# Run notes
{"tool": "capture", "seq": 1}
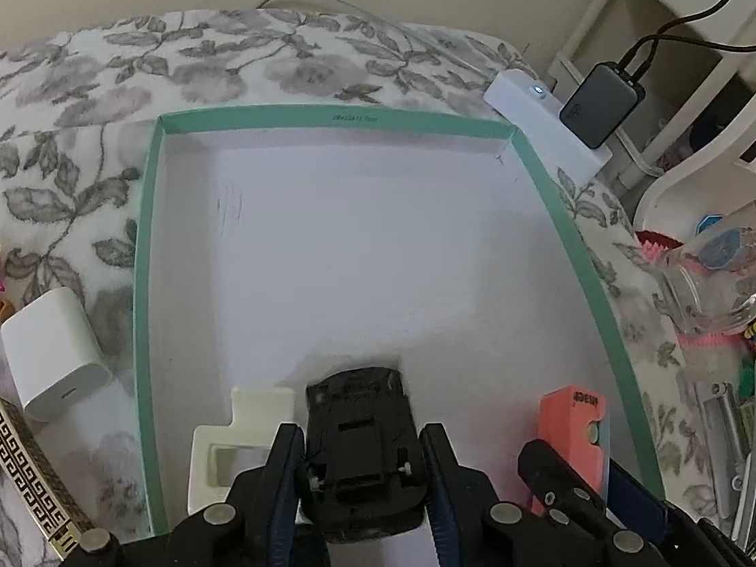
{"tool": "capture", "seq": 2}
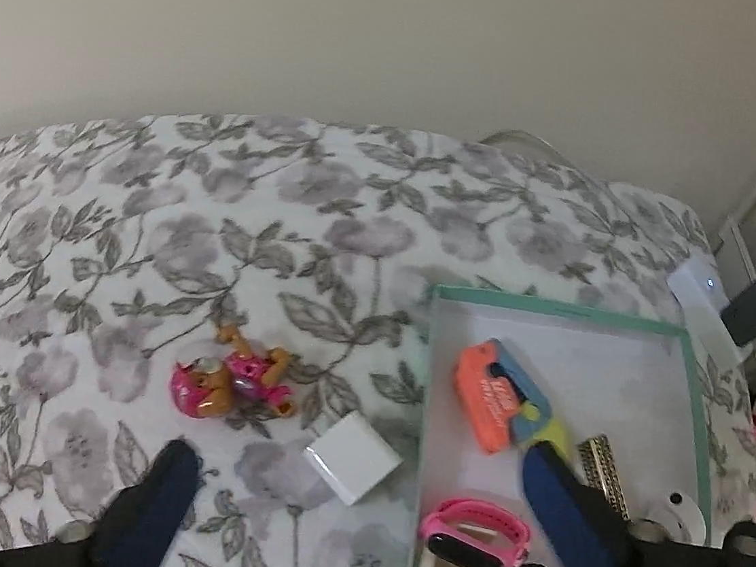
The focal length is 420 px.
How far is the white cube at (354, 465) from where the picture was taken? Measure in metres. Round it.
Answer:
0.23
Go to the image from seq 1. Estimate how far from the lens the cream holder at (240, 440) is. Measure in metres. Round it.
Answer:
0.14
